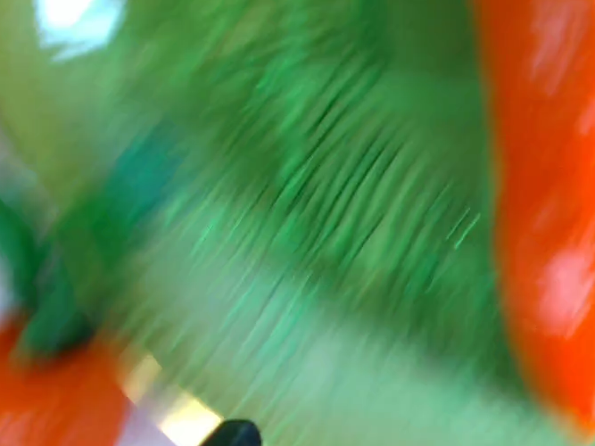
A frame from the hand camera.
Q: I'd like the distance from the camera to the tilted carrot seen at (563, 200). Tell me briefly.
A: Close to 13.9 centimetres.
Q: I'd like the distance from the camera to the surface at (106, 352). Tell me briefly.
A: Close to 20.0 centimetres.
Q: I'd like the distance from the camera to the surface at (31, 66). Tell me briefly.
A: Close to 18.4 centimetres.
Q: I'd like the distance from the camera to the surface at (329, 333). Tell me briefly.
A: Close to 18.3 centimetres.
